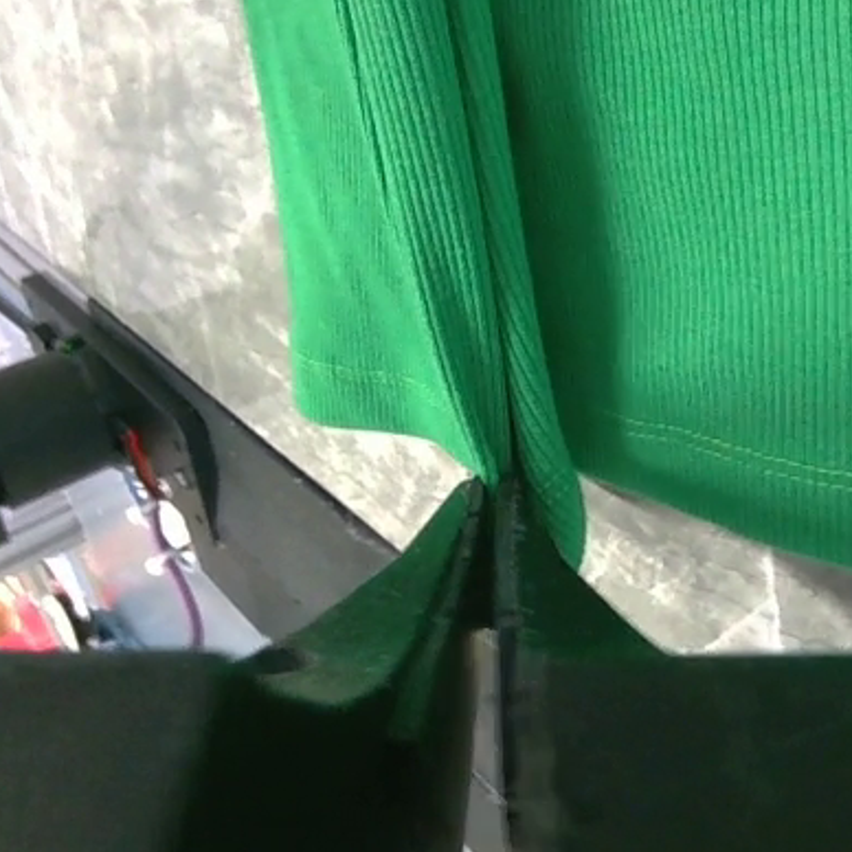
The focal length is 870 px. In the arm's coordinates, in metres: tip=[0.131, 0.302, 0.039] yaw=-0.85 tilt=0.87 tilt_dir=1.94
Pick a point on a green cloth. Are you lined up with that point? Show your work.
Green cloth: at (767, 203)
Spot straight below the gripper: (575, 455)
Offset right in the picture ≈ 0.028 m
Offset up in the picture ≈ 0.056 m
Picture right, in the arm's axes = (cos(yaw), sin(yaw)) = (cos(-0.85), sin(-0.85)) = (0.660, -0.751)
Picture up, in the arm's axes = (-sin(yaw), cos(yaw)) = (0.751, 0.660)
Move = offset right · picture right + offset up · picture up = 0.028 · (0.660, -0.751) + 0.056 · (0.751, 0.660) = (0.061, 0.016) m
New position = tip + move = (0.131, 0.302) + (0.061, 0.016) = (0.192, 0.318) m
Length of the move = √(0.061² + 0.016²) = 0.063 m
Lined up (within 0.02 m)? 0.063 ≥ 0.02, so no
